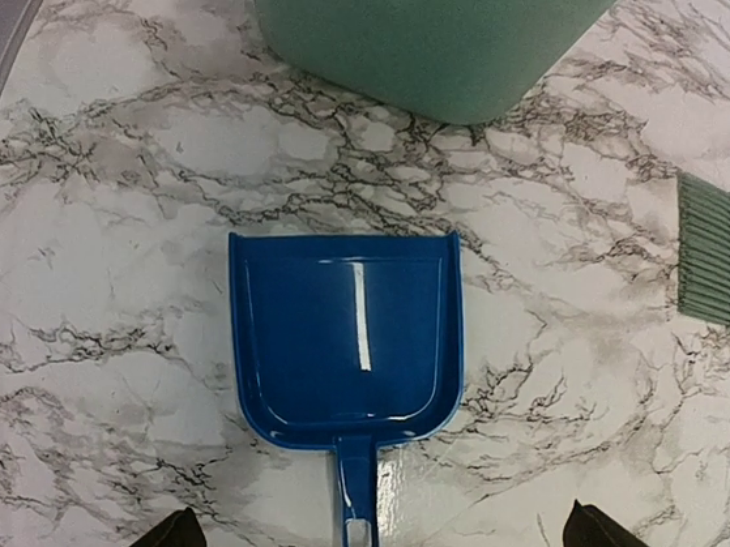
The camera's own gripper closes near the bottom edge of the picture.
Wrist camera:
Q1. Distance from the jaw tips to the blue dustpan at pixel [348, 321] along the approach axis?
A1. 15.1 cm or so.

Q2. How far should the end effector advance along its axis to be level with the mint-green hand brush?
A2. Approximately 21.2 cm.

